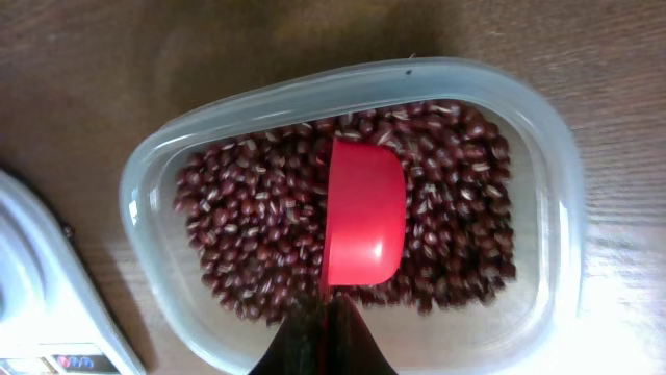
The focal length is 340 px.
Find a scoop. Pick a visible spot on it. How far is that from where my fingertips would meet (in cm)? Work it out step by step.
Where the fingertips would meet: pixel (329, 310), depth: about 9.5 cm
Scoop: pixel (366, 178), depth: about 12.0 cm
Ahead = object depth - fingertip depth = 12.0 - 9.5 = 2.5 cm
Right of the fingertips: about 1.3 cm
Down from the fingertips: about -3.8 cm
Distance = sqrt(ahead^2 + right^2 + down^2) = sqrt(2.5^2 + 1.3^2 + (-3.8)^2) = 4.7 cm
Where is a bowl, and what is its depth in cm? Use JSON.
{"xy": [472, 339], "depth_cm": 20.4}
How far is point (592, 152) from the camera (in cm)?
15.3
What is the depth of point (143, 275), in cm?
25.3
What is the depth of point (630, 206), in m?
0.157
